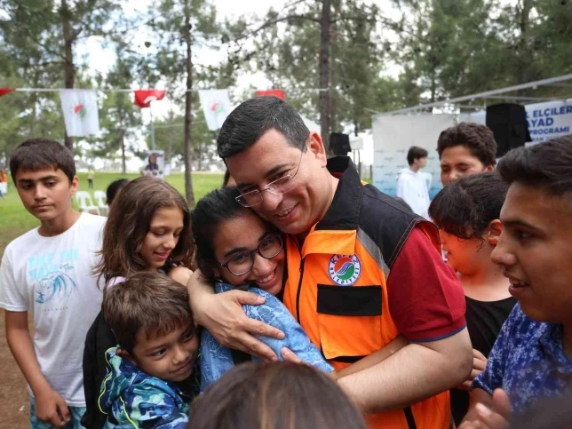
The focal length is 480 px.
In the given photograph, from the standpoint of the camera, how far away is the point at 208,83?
17277 millimetres

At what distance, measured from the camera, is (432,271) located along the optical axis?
1.24 metres

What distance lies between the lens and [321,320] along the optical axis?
136 cm

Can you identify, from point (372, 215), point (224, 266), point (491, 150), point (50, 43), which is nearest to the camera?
point (372, 215)

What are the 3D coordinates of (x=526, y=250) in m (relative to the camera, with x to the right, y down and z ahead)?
(0.55, 0.08, 1.09)

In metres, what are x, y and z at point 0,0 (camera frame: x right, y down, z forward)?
(-3.58, -2.69, 6.10)

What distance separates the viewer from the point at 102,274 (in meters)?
2.22

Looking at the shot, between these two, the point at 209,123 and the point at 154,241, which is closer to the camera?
the point at 154,241

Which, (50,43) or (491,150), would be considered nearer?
(491,150)

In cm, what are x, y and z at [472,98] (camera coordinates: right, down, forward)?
(374, -234, 967)

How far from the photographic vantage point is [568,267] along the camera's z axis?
1035 millimetres

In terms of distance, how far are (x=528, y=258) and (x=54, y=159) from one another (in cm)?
226

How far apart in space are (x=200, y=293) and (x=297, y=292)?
385 mm

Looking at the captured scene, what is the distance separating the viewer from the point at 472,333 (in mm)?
1806

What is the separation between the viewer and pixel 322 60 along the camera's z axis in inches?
487

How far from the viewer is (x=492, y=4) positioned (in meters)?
15.6

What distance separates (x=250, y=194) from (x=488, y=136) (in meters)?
2.33

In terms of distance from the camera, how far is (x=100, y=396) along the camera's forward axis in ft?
5.47

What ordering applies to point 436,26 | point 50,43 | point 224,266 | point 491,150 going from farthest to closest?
1. point 436,26
2. point 50,43
3. point 491,150
4. point 224,266

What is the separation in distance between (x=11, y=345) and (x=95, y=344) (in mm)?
837

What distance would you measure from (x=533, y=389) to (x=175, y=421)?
103 centimetres

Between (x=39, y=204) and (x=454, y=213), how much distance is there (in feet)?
6.31

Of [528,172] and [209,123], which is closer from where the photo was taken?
[528,172]
